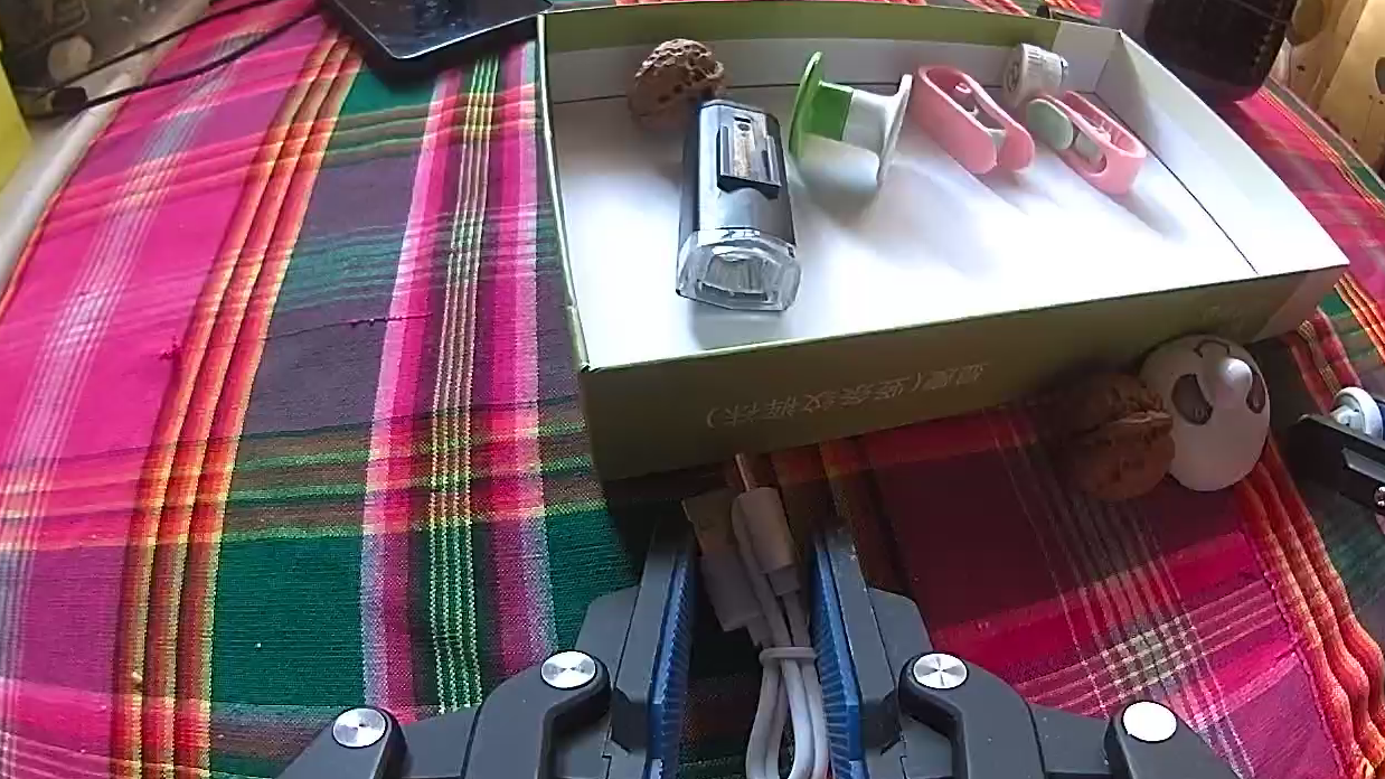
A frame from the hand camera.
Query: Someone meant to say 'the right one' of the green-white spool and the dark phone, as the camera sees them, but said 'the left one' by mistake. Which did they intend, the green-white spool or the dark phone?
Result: the green-white spool
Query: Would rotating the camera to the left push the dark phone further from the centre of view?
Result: no
